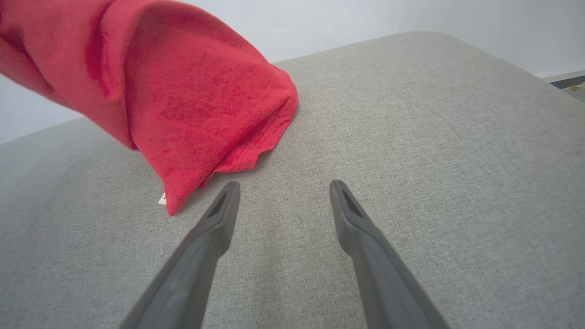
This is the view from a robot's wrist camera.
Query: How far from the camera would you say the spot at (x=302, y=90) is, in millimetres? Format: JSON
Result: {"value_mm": 287}
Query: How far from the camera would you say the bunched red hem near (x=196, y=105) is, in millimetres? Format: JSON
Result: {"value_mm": 184}
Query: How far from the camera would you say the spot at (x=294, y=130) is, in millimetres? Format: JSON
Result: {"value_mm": 233}
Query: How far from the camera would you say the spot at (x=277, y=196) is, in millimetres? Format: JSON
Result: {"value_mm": 186}
